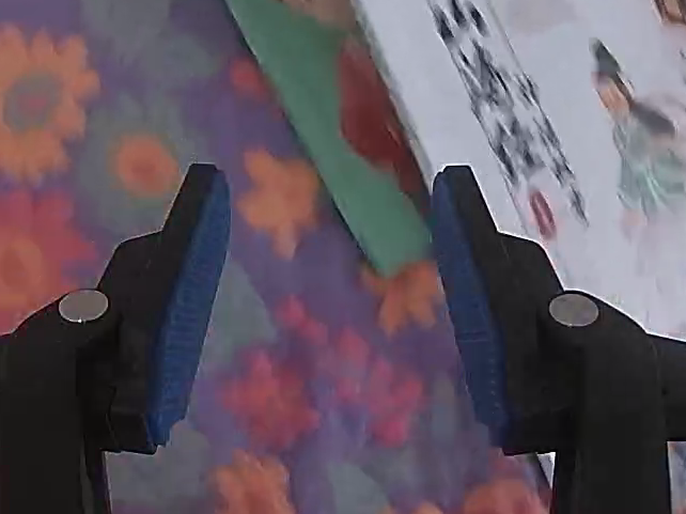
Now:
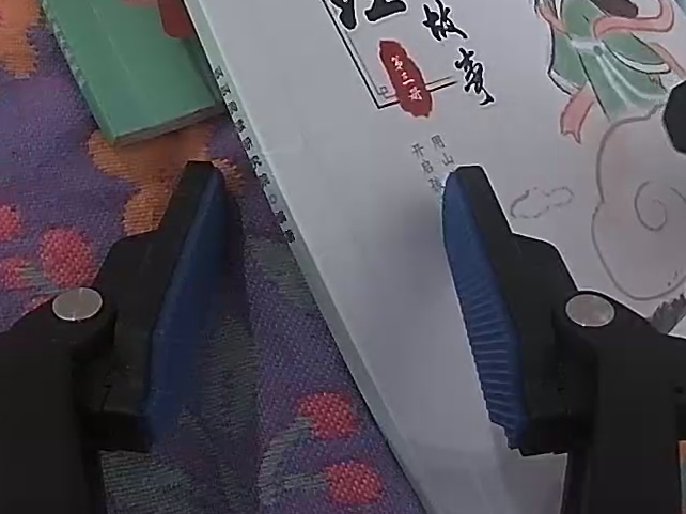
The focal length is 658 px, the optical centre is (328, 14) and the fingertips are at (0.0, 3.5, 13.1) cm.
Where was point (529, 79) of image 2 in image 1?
[607, 200]
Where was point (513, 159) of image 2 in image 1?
[591, 260]
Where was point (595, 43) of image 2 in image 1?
[646, 164]
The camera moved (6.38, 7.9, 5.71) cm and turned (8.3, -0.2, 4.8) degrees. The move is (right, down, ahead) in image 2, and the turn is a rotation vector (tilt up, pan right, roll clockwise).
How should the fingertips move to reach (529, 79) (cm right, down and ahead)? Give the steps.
Match in image 1: (607, 200)
Lens distortion: too large to triangulate
Depth ≈ 16.0 cm
Right of the camera ≈ 5.1 cm
Down from the camera ≈ 1.6 cm
From the fingertips = (right, down, depth) - fingertips = (5.1, 1.6, 16.0) - (0.0, 3.5, 13.1) = (5.1, -1.9, 2.9) cm
If I closed now, would that point be between the fingertips? no
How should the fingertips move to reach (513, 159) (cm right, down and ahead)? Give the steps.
Match in image 1: (591, 260)
Lens distortion: too large to triangulate
Depth ≈ 14.4 cm
Right of the camera ≈ 4.3 cm
Down from the camera ≈ 3.3 cm
From the fingertips = (right, down, depth) - fingertips = (4.3, 3.3, 14.4) - (0.0, 3.5, 13.1) = (4.3, -0.2, 1.3) cm
If I closed now, would that point be between the fingertips? maybe
